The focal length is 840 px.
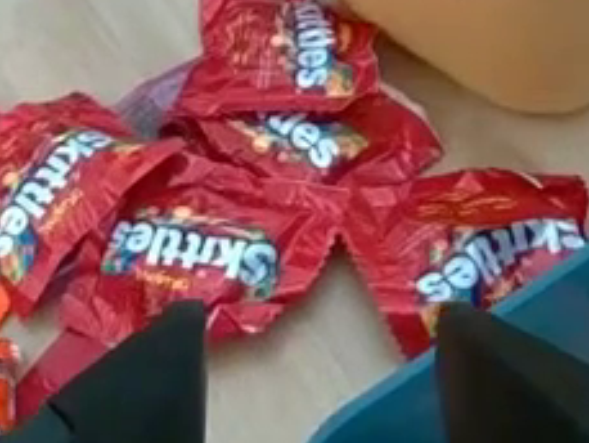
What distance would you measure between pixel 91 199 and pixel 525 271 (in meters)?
0.136

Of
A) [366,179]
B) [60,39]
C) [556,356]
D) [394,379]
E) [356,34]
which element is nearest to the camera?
[556,356]

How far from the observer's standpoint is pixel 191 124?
0.293m

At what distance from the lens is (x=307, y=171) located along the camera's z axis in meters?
0.278

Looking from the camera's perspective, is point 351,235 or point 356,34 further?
point 356,34

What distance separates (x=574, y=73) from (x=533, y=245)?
56 millimetres

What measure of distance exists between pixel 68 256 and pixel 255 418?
0.079 meters

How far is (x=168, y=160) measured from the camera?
28.0 centimetres

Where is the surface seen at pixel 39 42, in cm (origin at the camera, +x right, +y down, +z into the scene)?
(-10.6, -7.4, 33.9)

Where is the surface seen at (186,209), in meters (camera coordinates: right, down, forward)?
(-0.035, -0.004, 0.270)

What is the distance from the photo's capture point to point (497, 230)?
25.8 centimetres

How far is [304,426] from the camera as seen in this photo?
24.7 cm

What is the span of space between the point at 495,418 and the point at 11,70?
0.290m

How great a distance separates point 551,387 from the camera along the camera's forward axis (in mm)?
82

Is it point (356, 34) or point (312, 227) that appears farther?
point (356, 34)

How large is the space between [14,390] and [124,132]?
9.4 cm

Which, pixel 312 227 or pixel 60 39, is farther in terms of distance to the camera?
pixel 60 39

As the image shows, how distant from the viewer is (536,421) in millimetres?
80

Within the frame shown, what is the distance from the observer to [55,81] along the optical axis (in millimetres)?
327

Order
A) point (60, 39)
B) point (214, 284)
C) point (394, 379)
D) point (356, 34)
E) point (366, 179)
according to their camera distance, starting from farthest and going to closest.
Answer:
1. point (60, 39)
2. point (356, 34)
3. point (366, 179)
4. point (214, 284)
5. point (394, 379)

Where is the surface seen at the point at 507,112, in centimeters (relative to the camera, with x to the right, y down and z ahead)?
(7.5, -3.9, 29.8)

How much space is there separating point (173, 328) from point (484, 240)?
177 mm

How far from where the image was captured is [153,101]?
309 millimetres
